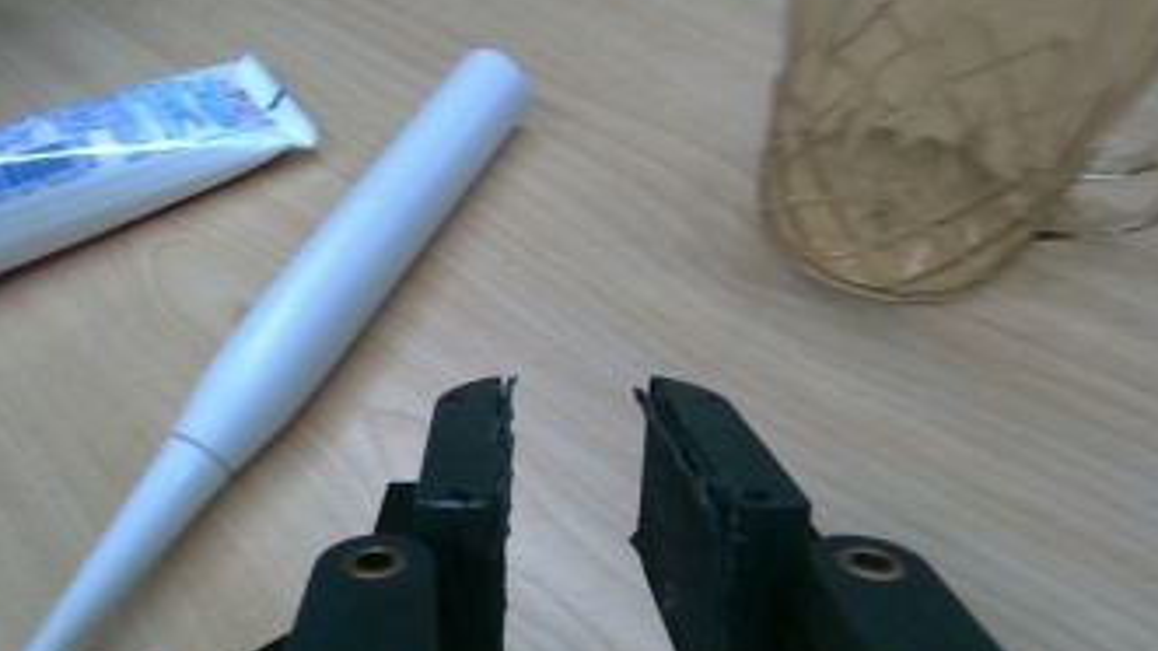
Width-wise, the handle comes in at 23 millimetres.
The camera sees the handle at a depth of 194 millimetres.
